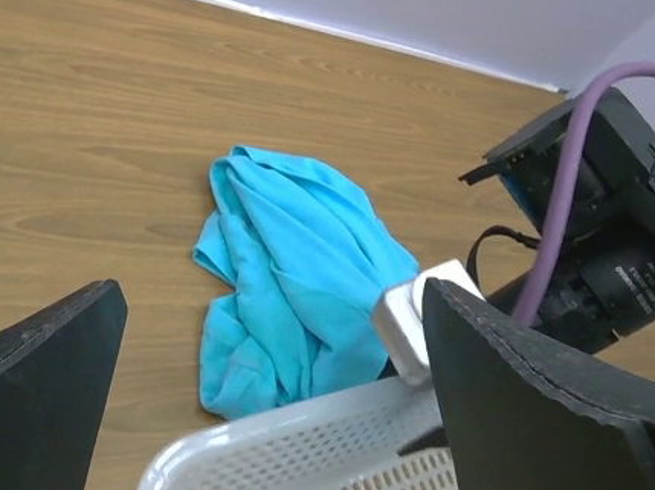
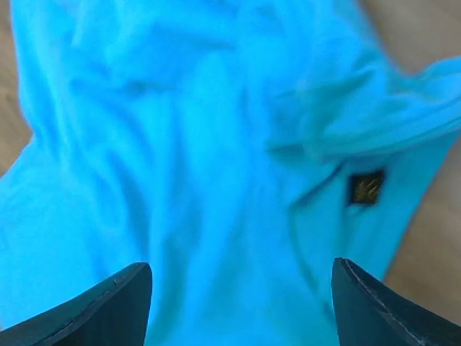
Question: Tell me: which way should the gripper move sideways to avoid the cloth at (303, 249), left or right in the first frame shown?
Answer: Left.

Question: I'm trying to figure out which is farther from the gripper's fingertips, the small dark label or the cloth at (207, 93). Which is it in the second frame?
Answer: The cloth.

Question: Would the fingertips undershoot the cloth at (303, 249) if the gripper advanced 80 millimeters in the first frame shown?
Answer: Yes.

